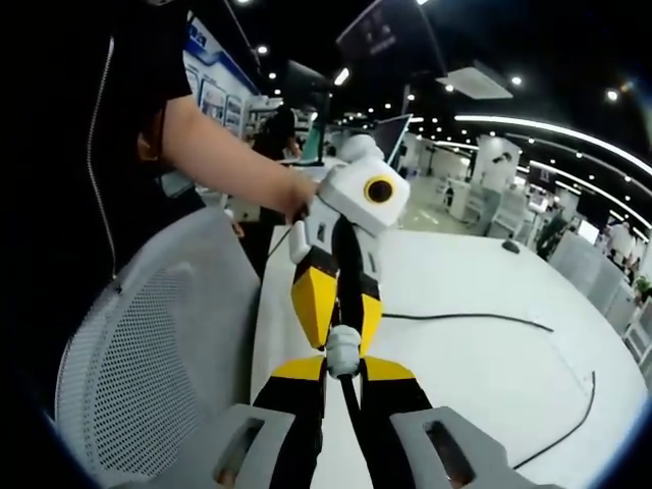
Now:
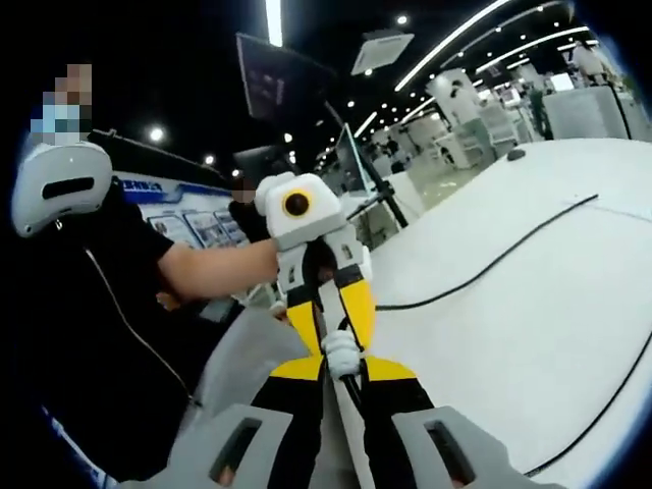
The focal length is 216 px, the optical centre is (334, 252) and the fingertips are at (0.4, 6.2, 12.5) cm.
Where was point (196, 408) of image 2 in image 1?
[114, 291]
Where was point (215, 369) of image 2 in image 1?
[151, 255]
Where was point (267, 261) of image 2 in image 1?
[274, 187]
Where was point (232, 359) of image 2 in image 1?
[171, 251]
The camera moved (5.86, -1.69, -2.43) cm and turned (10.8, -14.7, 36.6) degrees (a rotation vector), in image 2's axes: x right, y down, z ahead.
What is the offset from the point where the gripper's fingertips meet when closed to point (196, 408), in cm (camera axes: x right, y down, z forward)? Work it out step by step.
In image 1: (114, 291)
Lens distortion: too large to triangulate
Depth by eye ≈ 16.6 cm
Right of the camera ≈ -16.4 cm
Down from the camera ≈ 18.4 cm
Offset = (right, down, depth) - fingertips = (-16.4, 18.4, 16.6) - (0.4, 6.2, 12.5) = (-16.8, 12.2, 4.1) cm
If I closed now, would that point be between the fingertips? no
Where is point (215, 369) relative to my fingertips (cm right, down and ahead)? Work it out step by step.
In image 1: (151, 255)
Lens distortion: significant, but it mostly cancels in the depth
Corrected for the turn = (151, 255) rotated by (-10.8, 14.7, -36.6) degrees = (264, 374)
Parallax in x = 264 - 215 = 49 px
Pixels from centre = 264 - 334 = -70 px
Depth = (focal length * move right - pixels from centre * move ahead) / parallax = (216 * 5.86 - (-70) * (-2.43)) / 49 = (1265.76 - 170.1) / 49 = 1095.66 / 49 = 22.4 cm
Right of the camera ≈ -15.8 cm
Down from the camera ≈ 15.4 cm
Offset = (right, down, depth) - fingertips = (-15.8, 15.4, 22.4) - (0.4, 6.2, 12.5) = (-16.2, 9.2, 9.9) cm
If I closed now, would that point be between the fingertips? no
